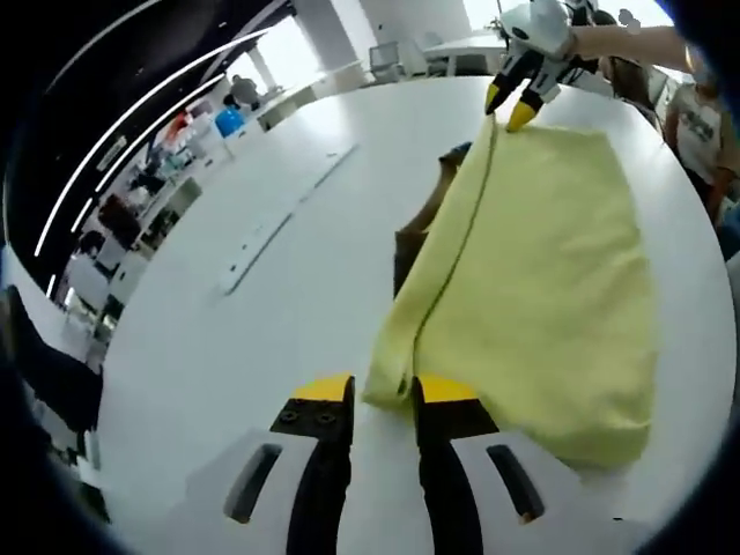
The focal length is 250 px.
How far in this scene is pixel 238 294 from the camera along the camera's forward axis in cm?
24.4

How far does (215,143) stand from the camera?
5.119ft

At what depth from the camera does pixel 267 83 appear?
3.59 meters

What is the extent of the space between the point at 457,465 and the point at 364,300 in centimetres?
14.4

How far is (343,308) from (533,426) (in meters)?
0.16

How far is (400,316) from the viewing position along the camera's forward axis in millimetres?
151

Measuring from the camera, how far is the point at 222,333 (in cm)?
21.8

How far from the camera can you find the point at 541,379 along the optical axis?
111 millimetres

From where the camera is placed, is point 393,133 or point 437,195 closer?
point 437,195

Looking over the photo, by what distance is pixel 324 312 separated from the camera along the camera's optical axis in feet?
0.63

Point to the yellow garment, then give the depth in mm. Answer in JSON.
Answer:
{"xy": [538, 266], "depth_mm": 150}

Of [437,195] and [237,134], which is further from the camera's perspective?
[237,134]

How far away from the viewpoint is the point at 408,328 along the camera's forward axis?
0.495 feet

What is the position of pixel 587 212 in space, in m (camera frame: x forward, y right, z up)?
(0.156, 0.184, 0.056)

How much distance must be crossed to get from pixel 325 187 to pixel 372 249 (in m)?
0.15

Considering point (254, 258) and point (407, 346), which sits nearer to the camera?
point (407, 346)

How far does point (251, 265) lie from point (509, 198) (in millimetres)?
287

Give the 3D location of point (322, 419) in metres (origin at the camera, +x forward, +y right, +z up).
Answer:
(0.075, -0.021, -0.051)

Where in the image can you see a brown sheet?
(426, 220)
